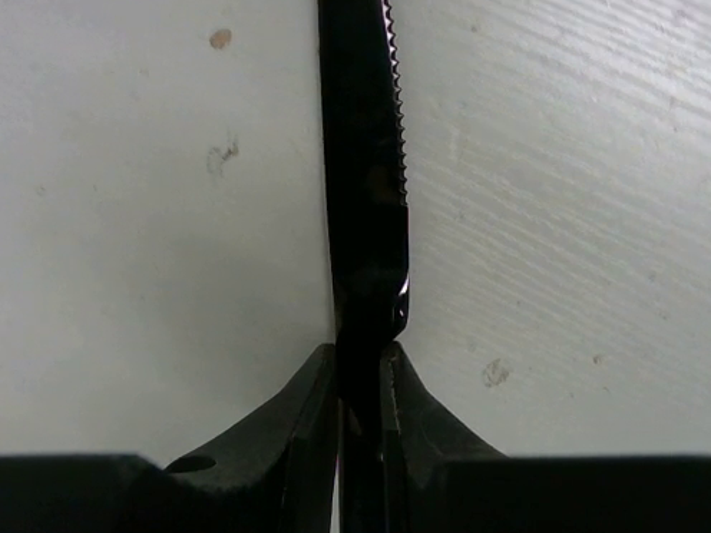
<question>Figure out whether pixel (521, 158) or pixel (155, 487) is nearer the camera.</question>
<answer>Pixel (155, 487), by the look of it.</answer>
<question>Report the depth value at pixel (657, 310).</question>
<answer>0.142 m from the camera.</answer>
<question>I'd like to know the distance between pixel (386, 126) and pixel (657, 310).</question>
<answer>I'd say 0.084 m.</answer>
